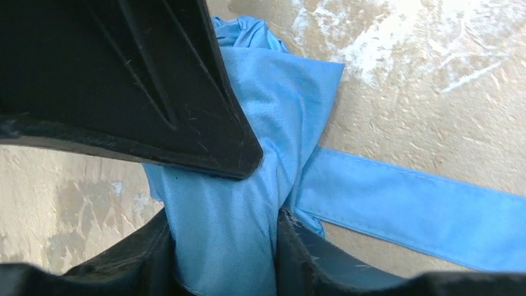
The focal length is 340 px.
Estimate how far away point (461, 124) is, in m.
0.12
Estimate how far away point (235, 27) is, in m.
0.15
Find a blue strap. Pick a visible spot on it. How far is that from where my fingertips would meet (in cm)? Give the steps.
Where the fingertips would meet: pixel (229, 226), depth ≈ 14.8 cm
Blue strap: pixel (479, 227), depth ≈ 12.4 cm
Forward = object depth - fingertip depth = 12.4 - 14.8 = -2.4 cm
Right of the fingertips ≈ 9.4 cm
Down from the fingertips ≈ -0.4 cm
Distance = sqrt(forward^2 + right^2 + down^2) = sqrt((-2.4)^2 + 9.4^2 + (-0.4)^2) = 9.7 cm
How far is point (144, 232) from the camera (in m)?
0.11
